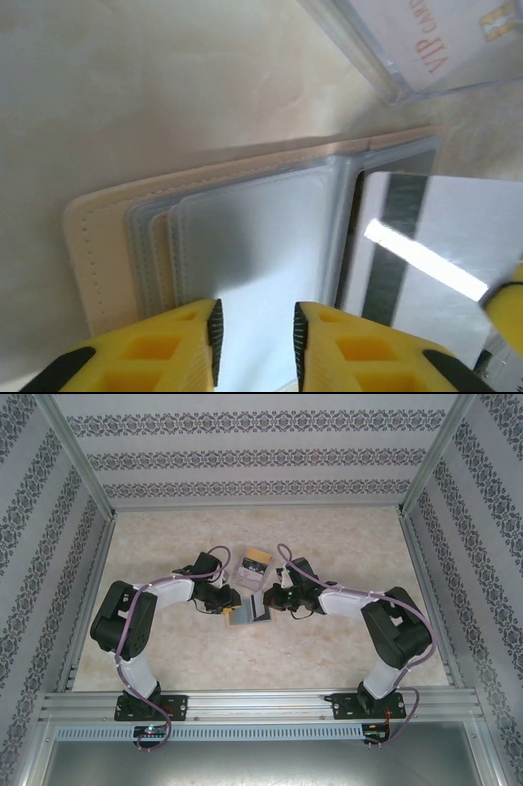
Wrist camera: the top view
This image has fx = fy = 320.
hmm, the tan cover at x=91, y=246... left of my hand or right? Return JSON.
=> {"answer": "left"}
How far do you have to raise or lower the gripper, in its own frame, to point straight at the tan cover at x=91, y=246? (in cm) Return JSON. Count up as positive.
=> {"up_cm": 2.8}
